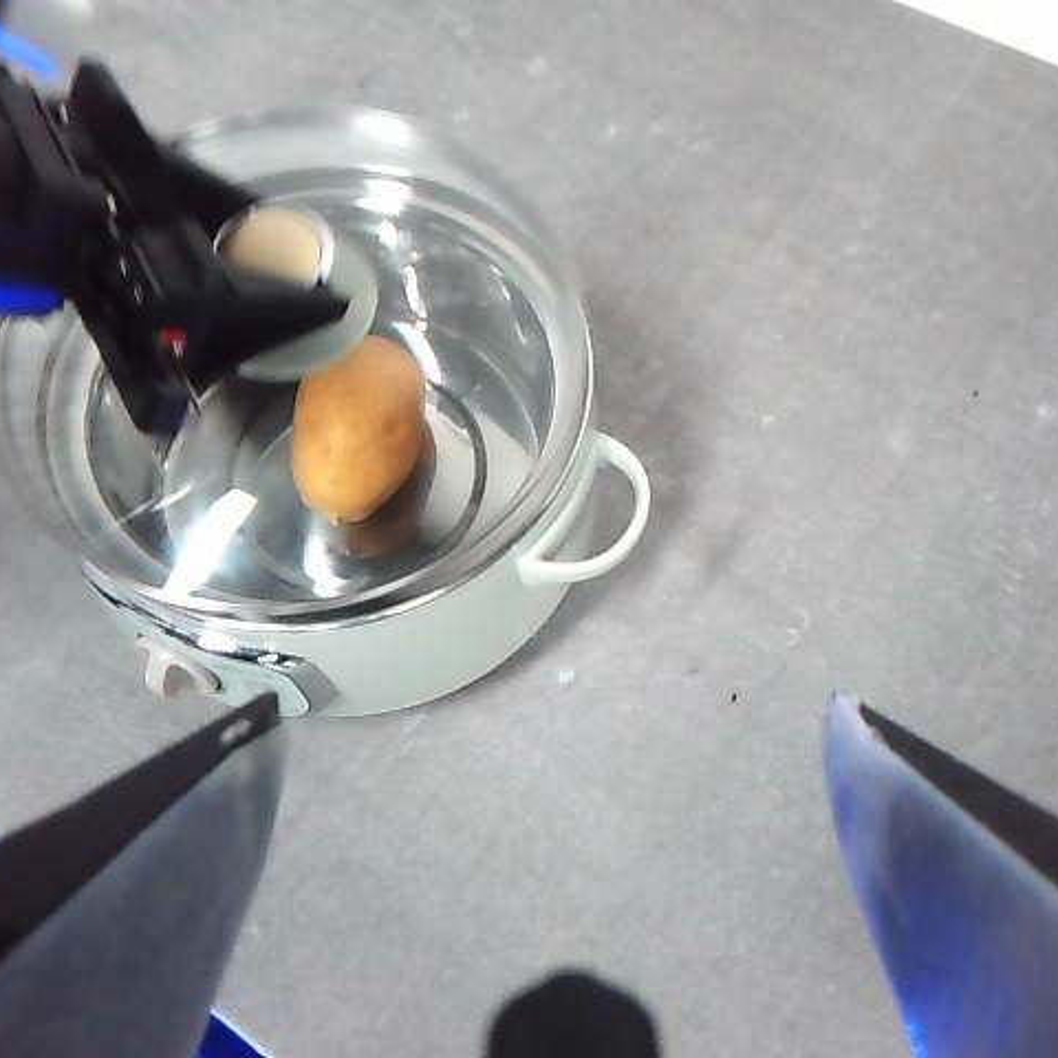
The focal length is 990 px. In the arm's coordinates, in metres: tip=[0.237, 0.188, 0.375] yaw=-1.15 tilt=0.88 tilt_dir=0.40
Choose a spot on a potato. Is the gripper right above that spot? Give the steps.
Potato: pixel (360, 430)
Going straight down, the gripper lands at: (523, 971)
Offset right in the image ≈ -0.080 m
Offset up in the image ≈ 0.212 m
Image right, in the arm's axes = (cos(yaw), sin(yaw)) = (cos(-1.15), sin(-1.15)) = (0.408, -0.913)
Image up, in the arm's axes = (-sin(yaw), cos(yaw)) = (0.913, 0.408)
Move = offset right × image right + offset up × image up = -0.080 × (0.408, -0.913) + 0.212 × (0.913, 0.408) = (0.161, 0.160) m
Goal = tip + move = (0.237, 0.188) + (0.161, 0.160) = (0.398, 0.348) m
Length of the move = √(0.161² + 0.160²) = 0.227 m
Lined up (within 0.02 m)? 0.227 ≥ 0.02, so no
